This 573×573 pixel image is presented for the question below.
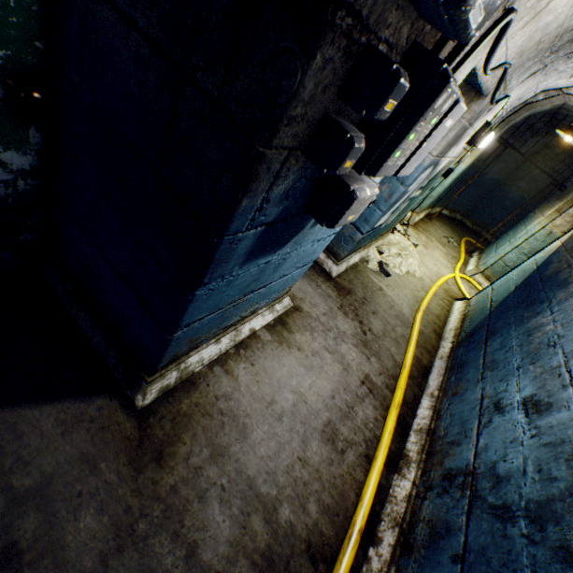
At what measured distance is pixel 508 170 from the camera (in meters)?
8.64

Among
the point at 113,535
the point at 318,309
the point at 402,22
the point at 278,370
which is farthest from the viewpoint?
the point at 318,309

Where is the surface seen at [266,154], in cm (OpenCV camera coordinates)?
(-6, -37, 84)

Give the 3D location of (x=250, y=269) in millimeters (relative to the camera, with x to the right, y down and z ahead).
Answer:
(-182, -84, 1489)

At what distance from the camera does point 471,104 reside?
2.46 m

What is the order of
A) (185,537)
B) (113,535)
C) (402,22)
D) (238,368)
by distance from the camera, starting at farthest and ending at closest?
(238,368)
(185,537)
(113,535)
(402,22)

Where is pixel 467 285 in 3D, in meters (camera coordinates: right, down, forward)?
(3.64, -0.02, 6.04)

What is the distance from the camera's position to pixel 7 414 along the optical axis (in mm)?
1402

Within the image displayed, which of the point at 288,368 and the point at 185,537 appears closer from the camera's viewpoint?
the point at 185,537

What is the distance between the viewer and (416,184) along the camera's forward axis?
329 cm

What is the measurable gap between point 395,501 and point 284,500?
2.74 feet

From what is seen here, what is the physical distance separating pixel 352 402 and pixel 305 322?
0.81 m

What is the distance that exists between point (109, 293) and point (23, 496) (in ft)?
3.09

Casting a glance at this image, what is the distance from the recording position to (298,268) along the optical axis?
2277 millimetres

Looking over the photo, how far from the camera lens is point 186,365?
1891mm

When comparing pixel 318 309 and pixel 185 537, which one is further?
pixel 318 309

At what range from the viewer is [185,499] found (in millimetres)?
1542

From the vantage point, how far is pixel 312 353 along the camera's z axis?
105 inches

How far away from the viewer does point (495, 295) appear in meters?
4.10

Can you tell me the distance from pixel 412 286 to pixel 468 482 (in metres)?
3.22

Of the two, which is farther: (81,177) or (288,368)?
(288,368)

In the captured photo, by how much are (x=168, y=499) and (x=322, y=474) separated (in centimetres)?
100

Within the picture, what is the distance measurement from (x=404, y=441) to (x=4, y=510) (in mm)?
2573
